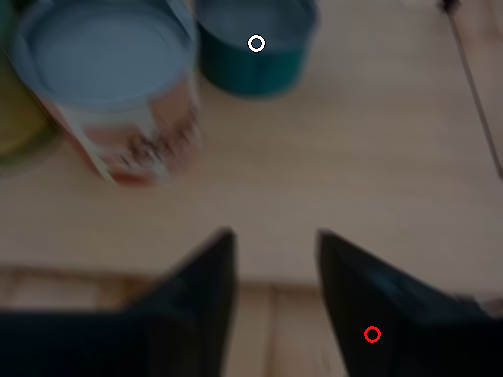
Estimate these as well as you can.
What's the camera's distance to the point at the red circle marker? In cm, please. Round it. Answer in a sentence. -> The range from the camera to the point at the red circle marker is 7 cm.
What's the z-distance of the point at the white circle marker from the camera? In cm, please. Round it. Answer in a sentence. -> The point at the white circle marker has a depth from the camera of 18 cm.
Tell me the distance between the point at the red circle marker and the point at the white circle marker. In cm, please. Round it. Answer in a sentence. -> The 3D distance between the point at the red circle marker and the point at the white circle marker comes to 15 cm.
